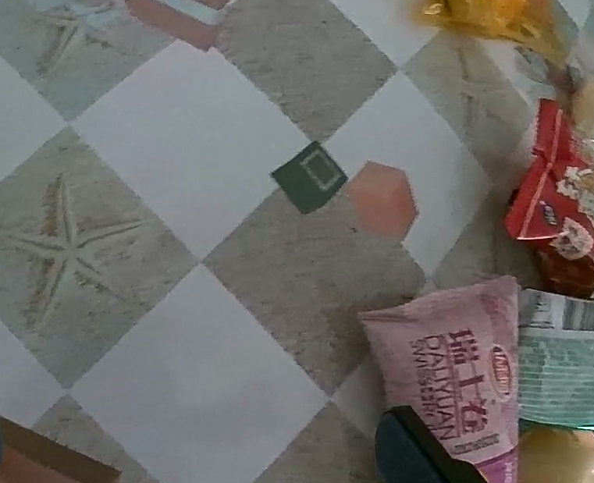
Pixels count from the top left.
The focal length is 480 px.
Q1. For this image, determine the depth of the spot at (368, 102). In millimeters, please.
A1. ~194 millimeters.

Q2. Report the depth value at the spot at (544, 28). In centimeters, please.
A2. ~19.9 centimeters.

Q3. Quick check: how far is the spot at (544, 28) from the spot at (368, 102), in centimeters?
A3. ~10.7 centimeters.

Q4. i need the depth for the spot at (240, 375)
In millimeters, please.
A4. ~156 millimeters.

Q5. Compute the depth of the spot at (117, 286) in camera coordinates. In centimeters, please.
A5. ~14.7 centimeters.

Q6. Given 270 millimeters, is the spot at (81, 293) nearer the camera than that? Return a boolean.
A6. True

